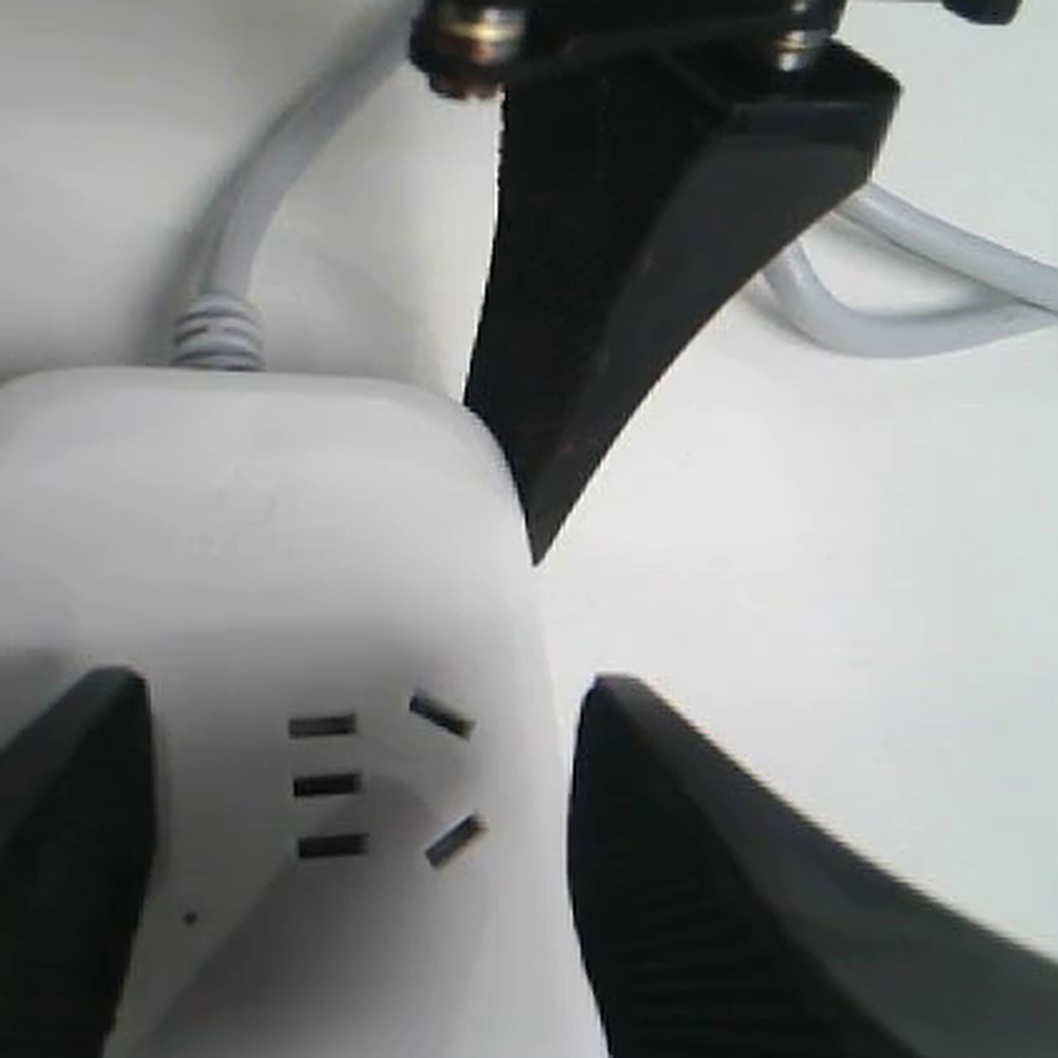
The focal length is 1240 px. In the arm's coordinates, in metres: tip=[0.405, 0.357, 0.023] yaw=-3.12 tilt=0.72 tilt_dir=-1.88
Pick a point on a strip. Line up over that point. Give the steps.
Strip: pixel (227, 536)
Spot straight below the gripper: (325, 834)
Offset right in the picture ≈ -0.011 m
Offset up in the picture ≈ 0.032 m
Picture right, in the arm's axes = (cos(yaw), sin(yaw)) = (cos(-3.12), sin(-3.12)) = (-1.000, -0.022)
Picture up, in the arm's axes = (-sin(yaw), cos(yaw)) = (0.022, -1.000)
Move = offset right × picture right + offset up × picture up = -0.011 × (-1.000, -0.022) + 0.032 × (0.022, -1.000) = (0.012, -0.032) m
Goal = tip + move = (0.405, 0.357) + (0.012, -0.032) = (0.417, 0.325) m
Length of the move = √(0.012² + (-0.032)²) = 0.034 m
Lined up already (within 0.02 m)? 0.034 ≥ 0.02, so no
